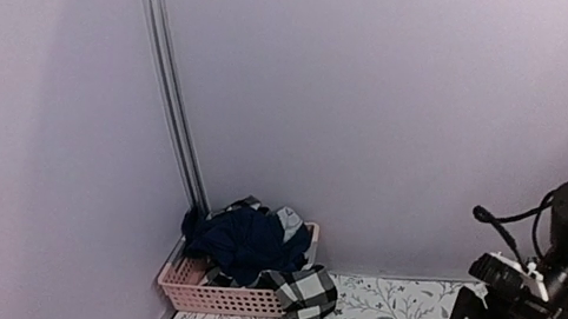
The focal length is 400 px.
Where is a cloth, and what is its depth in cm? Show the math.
Pixel: (245, 239)
Endpoints: (228, 276), (260, 203)
Size in pixels = sqrt((260 - 228)**2 + (276 - 203)**2) = 80 px
True size ~ 16.7 cm
Depth = focal length * true size / size in pixels = 400 * 16.7 / 80 = 83.5 cm
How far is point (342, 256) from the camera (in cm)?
86.5
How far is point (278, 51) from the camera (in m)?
0.700
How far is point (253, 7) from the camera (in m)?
0.675
